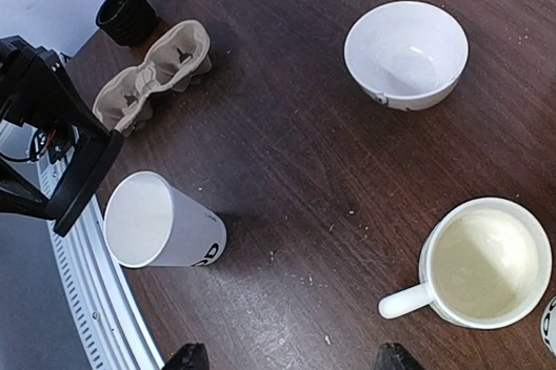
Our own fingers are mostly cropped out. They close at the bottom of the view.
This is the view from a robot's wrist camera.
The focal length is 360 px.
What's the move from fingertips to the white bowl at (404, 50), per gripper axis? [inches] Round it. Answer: Right by 5 in, up by 3 in, forward by 12 in
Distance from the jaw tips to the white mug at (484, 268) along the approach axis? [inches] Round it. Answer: About 6 in
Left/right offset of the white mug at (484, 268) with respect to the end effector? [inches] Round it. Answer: Right by 7 in
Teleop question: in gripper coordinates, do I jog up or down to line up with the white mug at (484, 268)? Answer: Down
